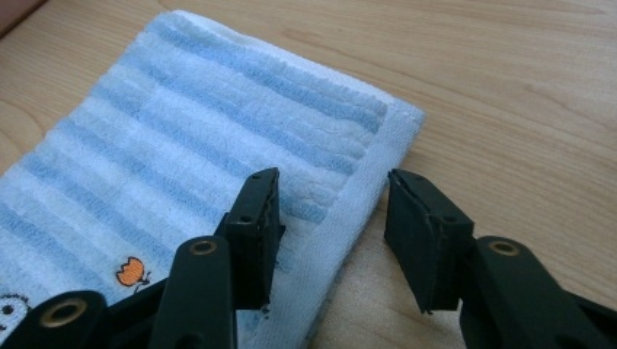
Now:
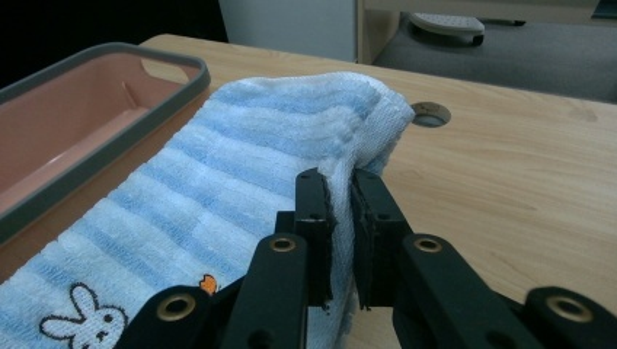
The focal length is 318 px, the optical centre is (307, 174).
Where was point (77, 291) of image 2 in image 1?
out of view
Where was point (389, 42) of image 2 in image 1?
out of view
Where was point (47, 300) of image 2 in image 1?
out of view
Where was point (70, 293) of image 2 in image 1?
out of view
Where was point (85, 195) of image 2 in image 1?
out of view
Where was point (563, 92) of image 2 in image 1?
out of view
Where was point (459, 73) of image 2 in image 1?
out of view
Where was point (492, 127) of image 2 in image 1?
out of view
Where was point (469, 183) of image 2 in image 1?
out of view
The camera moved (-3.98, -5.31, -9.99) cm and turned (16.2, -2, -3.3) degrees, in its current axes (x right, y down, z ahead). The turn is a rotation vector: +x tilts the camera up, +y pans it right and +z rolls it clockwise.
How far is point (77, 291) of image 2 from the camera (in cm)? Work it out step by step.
Same point in image 1: out of view, so can't triangulate
Estimated depth ≈ 9.7 cm
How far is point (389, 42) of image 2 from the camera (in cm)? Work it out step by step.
Same point in image 1: out of view, so can't triangulate
Estimated depth ≈ 175.1 cm
